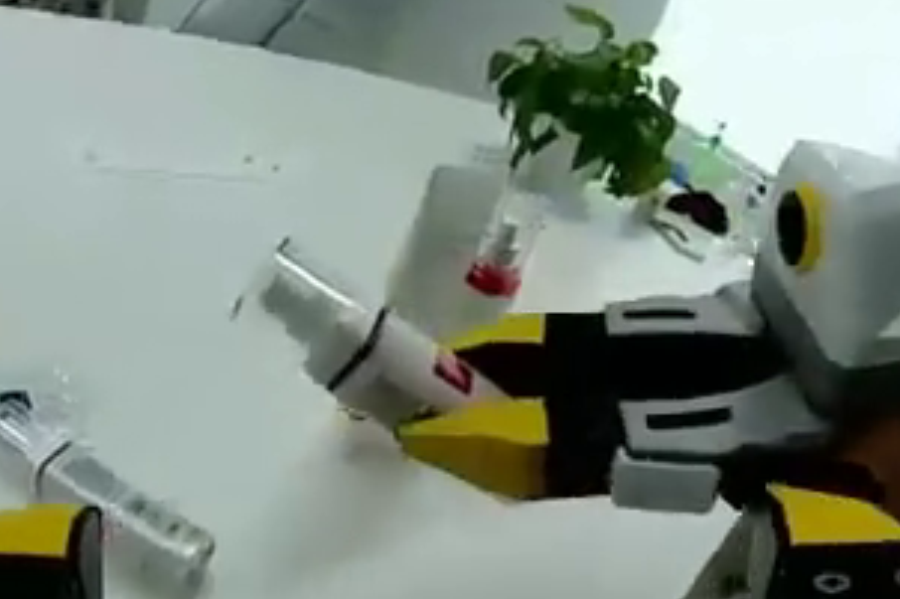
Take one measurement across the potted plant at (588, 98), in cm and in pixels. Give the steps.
Real size ≈ 36.7 cm
Edge pixels: (489, 70), (676, 123)
Apparent size = √((676 - 489)² + (123 - 70)²) = 194 px
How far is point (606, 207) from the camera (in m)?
1.277
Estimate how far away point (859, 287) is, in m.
0.139
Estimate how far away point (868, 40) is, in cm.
198.0
